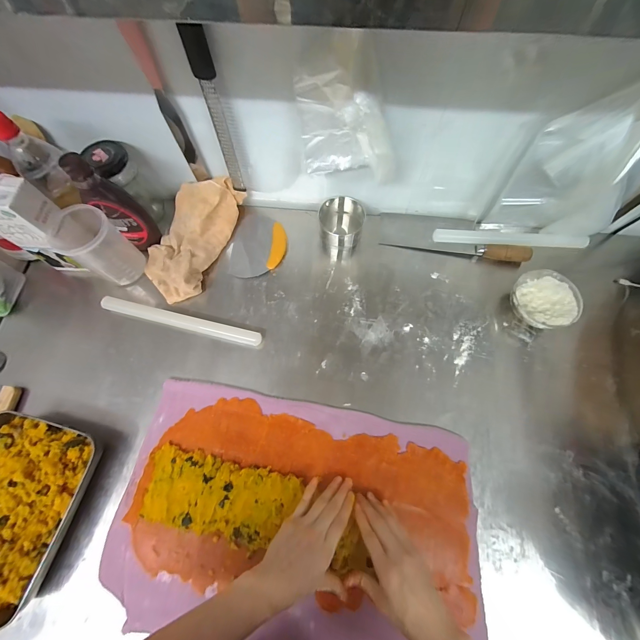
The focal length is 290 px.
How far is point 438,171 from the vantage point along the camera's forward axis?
566 mm

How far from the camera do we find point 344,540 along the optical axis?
1.385 ft

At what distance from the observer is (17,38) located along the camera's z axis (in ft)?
1.77

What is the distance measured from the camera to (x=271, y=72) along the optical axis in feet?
1.60

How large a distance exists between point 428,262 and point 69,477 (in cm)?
76.1

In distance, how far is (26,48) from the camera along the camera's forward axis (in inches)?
21.98

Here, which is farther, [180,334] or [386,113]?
[180,334]

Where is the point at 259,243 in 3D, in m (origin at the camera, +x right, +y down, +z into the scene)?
(-0.149, -0.188, 0.718)

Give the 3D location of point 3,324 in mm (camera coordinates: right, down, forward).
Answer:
(-632, 9, 582)

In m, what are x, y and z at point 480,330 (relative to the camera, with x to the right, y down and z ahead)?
(0.312, 0.020, 0.566)

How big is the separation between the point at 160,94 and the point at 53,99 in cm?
30.8

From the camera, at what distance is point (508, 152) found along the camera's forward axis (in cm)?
50.2

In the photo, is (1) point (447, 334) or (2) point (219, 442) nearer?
(2) point (219, 442)

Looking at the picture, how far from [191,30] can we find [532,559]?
2.887 feet

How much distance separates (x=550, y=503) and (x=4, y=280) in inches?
42.46

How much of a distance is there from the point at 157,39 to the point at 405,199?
19.14 inches

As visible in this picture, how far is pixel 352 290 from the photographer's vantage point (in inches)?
23.60

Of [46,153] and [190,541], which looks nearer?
[190,541]

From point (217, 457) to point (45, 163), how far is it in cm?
60.0

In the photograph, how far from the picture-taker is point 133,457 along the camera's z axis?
1.693 feet

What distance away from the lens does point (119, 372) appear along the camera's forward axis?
547 millimetres
